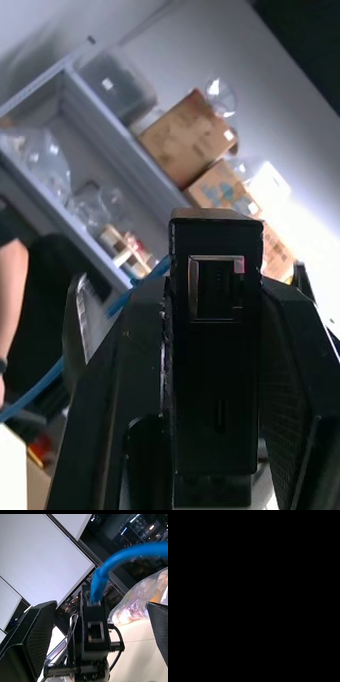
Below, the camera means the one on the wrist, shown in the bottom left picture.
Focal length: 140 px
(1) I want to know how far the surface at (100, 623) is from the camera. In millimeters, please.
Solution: approx. 115 millimeters
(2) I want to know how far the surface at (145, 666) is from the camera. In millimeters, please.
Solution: approx. 339 millimeters
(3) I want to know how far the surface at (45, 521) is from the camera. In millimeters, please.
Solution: approx. 1040 millimeters
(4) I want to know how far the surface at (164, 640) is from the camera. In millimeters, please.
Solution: approx. 79 millimeters
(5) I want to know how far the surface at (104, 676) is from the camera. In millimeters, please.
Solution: approx. 151 millimeters
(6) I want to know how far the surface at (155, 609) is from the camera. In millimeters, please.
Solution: approx. 87 millimeters
